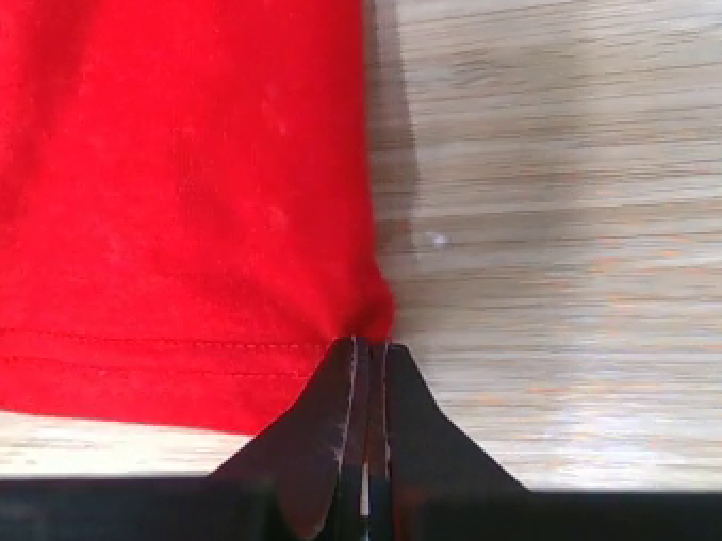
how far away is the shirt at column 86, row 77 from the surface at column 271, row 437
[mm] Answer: 81 mm
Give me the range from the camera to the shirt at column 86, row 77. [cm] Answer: 14.7 cm
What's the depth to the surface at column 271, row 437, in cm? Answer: 9.9 cm
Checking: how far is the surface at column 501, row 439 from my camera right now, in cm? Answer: 15.9 cm
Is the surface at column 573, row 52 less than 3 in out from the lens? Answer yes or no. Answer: no
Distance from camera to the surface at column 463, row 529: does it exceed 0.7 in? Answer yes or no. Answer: yes
